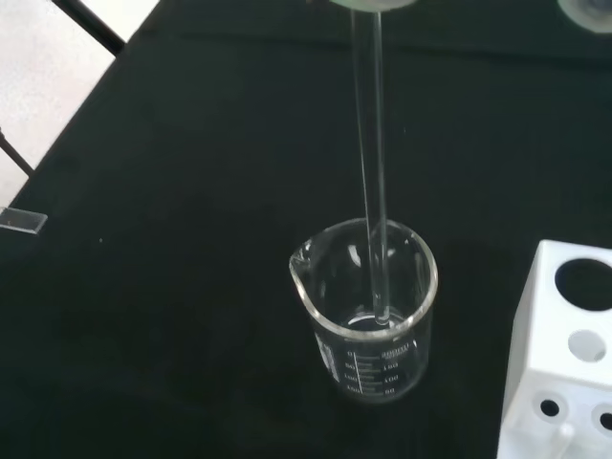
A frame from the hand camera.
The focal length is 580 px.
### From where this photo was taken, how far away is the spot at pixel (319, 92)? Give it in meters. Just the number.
0.514

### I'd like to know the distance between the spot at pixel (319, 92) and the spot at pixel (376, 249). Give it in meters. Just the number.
0.243

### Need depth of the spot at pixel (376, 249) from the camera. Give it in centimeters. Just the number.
31.2

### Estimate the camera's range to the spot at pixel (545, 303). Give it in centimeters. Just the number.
27.3

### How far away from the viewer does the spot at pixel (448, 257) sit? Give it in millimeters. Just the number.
396

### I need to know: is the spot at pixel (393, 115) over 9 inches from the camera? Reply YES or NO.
YES

